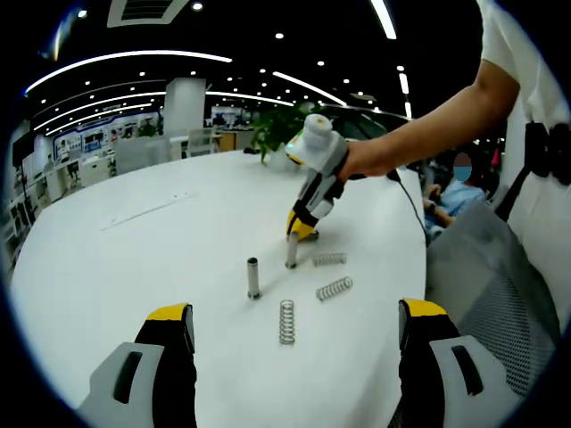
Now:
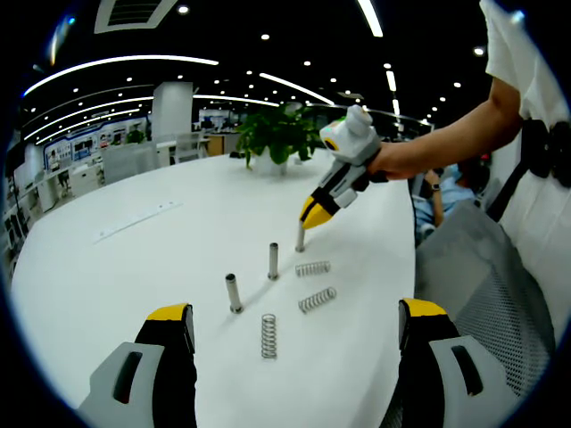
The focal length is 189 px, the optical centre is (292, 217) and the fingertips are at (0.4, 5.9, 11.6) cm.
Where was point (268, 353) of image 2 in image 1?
[285, 339]
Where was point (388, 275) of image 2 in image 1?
[399, 270]
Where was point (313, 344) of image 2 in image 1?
[329, 331]
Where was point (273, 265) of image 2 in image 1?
[291, 254]
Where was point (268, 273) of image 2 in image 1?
[286, 261]
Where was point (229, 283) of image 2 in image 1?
[250, 267]
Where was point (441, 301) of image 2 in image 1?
[449, 297]
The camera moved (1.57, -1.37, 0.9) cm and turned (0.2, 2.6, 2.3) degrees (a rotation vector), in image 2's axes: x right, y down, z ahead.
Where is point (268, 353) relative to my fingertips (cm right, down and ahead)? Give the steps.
Match in image 1: (285, 339)
Lens distortion: too large to triangulate
Estimated depth ≈ 16.3 cm
Right of the camera ≈ -2.6 cm
Down from the camera ≈ 14.5 cm
From the fingertips = (right, down, depth) - fingertips = (-2.6, 14.5, 16.3) - (0.4, 5.9, 11.6) = (-3.0, 8.6, 4.7) cm
Between the fingers? no
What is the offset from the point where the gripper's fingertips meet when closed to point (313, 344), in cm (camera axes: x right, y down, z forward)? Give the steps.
Match in image 1: (329, 331)
Lens distortion: too large to triangulate
Estimated depth ≈ 17.7 cm
Right of the camera ≈ 2.4 cm
Down from the camera ≈ 14.3 cm
From the fingertips = (right, down, depth) - fingertips = (2.4, 14.3, 17.7) - (0.4, 5.9, 11.6) = (2.0, 8.4, 6.1) cm
Between the fingers? no
